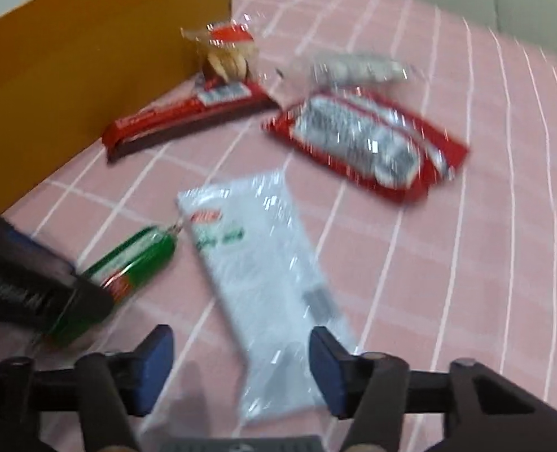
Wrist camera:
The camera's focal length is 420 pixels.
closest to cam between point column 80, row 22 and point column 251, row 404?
Point column 251, row 404
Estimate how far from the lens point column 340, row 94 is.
~28.2 centimeters
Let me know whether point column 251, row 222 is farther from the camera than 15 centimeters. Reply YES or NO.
YES
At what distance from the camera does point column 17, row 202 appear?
~23.8 centimeters
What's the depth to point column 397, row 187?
~24.8 centimeters
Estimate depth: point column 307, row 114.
~27.6 centimeters
